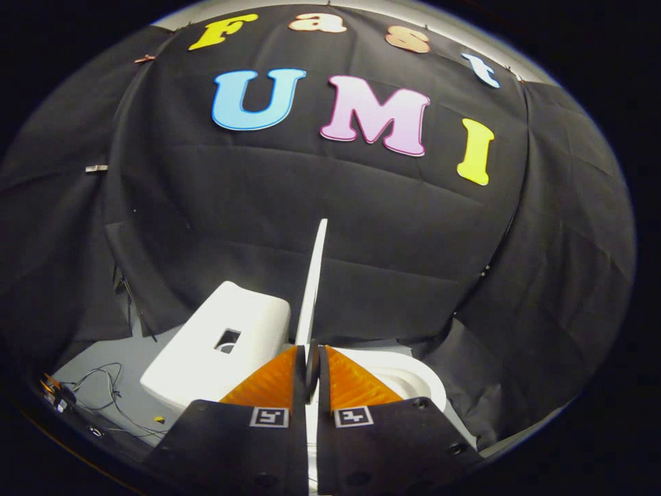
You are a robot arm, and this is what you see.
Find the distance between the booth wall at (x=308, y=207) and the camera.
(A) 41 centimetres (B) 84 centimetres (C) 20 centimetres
B

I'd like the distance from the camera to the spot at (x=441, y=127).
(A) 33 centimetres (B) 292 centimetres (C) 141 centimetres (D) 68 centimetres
D

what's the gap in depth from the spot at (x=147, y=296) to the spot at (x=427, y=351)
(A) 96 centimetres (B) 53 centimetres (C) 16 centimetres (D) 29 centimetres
D

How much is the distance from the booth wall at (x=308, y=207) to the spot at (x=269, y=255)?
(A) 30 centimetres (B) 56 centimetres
A

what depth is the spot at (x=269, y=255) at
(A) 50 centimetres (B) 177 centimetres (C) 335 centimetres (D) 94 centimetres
D

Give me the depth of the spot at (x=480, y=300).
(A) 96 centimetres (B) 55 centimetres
A

